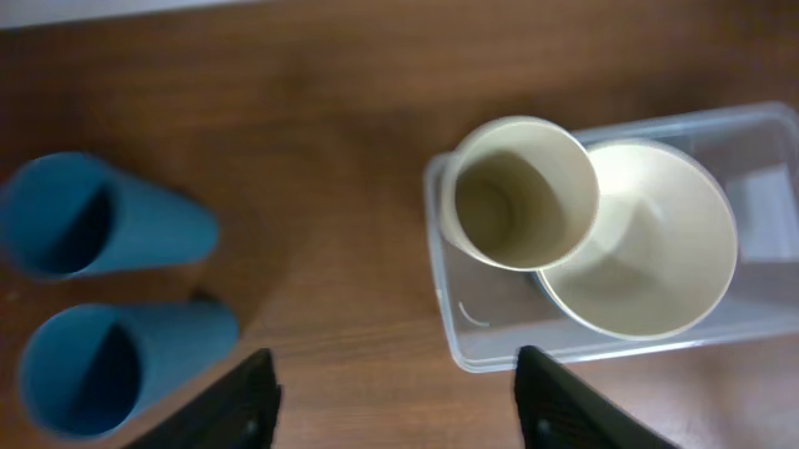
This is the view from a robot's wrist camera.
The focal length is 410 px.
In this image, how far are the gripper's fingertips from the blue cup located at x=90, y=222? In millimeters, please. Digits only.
392
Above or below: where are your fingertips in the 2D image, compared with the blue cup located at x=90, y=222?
below
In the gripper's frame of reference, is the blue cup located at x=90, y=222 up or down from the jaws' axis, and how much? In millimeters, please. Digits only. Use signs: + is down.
87
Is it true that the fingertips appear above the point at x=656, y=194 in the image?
no
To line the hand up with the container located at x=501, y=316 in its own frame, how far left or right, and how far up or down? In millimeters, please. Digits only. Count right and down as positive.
108, 203
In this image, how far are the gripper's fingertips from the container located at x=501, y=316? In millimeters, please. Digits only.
357
